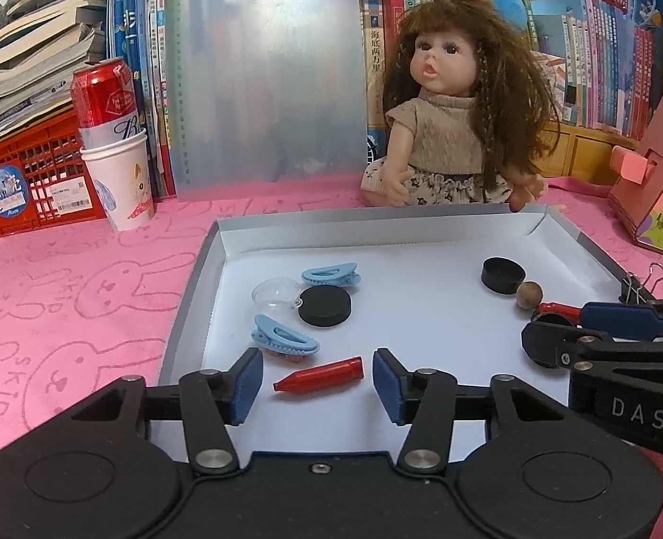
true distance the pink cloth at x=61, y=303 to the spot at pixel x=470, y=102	40.9 centimeters
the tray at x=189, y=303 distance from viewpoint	18.8 centimeters
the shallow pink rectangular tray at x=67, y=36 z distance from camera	can't see any shallow pink rectangular tray
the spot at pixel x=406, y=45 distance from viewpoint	29.2 centimeters
